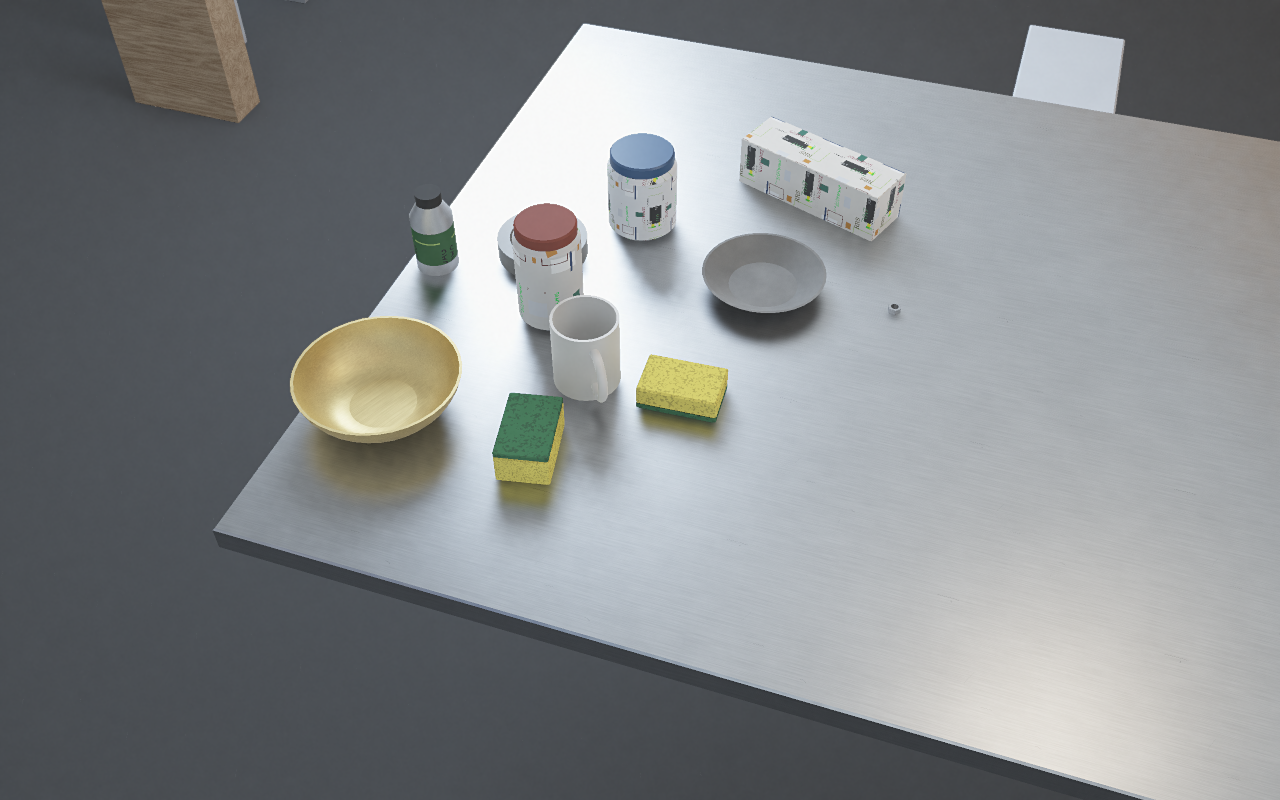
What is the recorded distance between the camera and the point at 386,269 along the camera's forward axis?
2.844 metres

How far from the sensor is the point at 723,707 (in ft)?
6.751

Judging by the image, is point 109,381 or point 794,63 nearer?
point 794,63

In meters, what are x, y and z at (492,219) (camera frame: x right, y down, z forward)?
(-0.180, -0.220, 1.529)

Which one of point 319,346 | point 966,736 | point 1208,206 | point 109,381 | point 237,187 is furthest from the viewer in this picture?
point 237,187

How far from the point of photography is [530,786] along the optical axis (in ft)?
6.438

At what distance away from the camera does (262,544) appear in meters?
1.185

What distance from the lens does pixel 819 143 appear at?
5.006 ft

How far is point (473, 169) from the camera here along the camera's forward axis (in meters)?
3.113

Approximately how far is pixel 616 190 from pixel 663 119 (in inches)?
10.55

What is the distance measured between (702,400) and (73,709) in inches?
53.93

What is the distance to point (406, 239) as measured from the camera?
2920 millimetres

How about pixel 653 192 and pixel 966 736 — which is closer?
pixel 966 736

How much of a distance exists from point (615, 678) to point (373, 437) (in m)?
1.002

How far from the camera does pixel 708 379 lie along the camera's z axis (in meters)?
1.293

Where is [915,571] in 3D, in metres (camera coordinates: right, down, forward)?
(0.255, 0.158, 1.156)

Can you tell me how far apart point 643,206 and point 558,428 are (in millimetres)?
337
